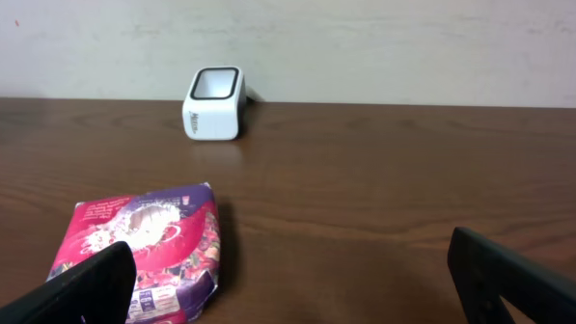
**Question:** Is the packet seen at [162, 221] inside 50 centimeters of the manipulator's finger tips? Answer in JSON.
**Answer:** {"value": true}

